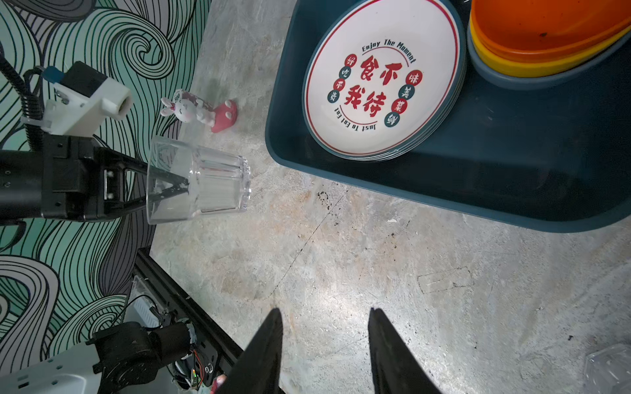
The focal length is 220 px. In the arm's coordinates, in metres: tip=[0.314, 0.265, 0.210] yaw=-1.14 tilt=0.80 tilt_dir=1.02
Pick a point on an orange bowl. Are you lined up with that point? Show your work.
Orange bowl: pixel (529, 30)
Where the gripper would land if lowered vertically: (406, 264)
Error right in the image: about 0.127 m
Error up in the image: about 0.201 m
Image right, in the arm's axes = (cos(yaw), sin(yaw)) = (cos(-1.14), sin(-1.14)) = (0.418, -0.909)
Image up, in the arm's axes = (-sin(yaw), cos(yaw)) = (0.909, 0.418)
Move = error right * image right + error up * image up = 0.127 * (0.418, -0.909) + 0.201 * (0.909, 0.418) = (0.236, -0.031) m
Goal = tip + move = (0.314, 0.265) + (0.236, -0.031) = (0.550, 0.234) m
Length of the move = sqrt(0.236^2 + (-0.031)^2) = 0.238 m
Lined up (within 0.02 m)? 0.238 >= 0.02, so no
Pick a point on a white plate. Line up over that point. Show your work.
White plate: pixel (393, 43)
Where the gripper would land if lowered vertically: (406, 264)
Error right in the image: about 0.007 m, after correcting for the viewing angle (in raw pixels, the point is left of the landing spot)
Error up in the image: about 0.253 m
Image right, in the arm's axes = (cos(yaw), sin(yaw)) = (cos(-1.14), sin(-1.14)) = (0.418, -0.909)
Image up, in the arm's axes = (-sin(yaw), cos(yaw)) = (0.909, 0.418)
Move = error right * image right + error up * image up = 0.007 * (0.418, -0.909) + 0.253 * (0.909, 0.418) = (0.233, 0.099) m
Goal = tip + move = (0.314, 0.265) + (0.233, 0.099) = (0.547, 0.364) m
Length of the move = sqrt(0.233^2 + 0.099^2) = 0.253 m
Lined up before the move (within 0.02 m)? 0.253 >= 0.02, so no
